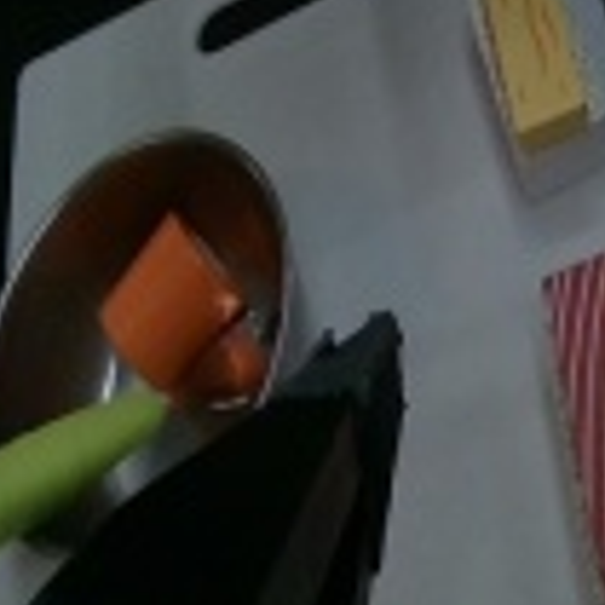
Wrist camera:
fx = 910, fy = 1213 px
From this vantage point, how far off is pixel 579,152 (cm)? Answer: 31.2
What depth does the camera see pixel 285,446 at (cm)? Answer: 10.2
Tell me how far into the scene pixel 244,550 sits, measured from the camera. Report lengths in cm. Answer: 8.5
What's the spatial distance between pixel 308,469 and pixel 244,550 (cm)? Answer: 1.4
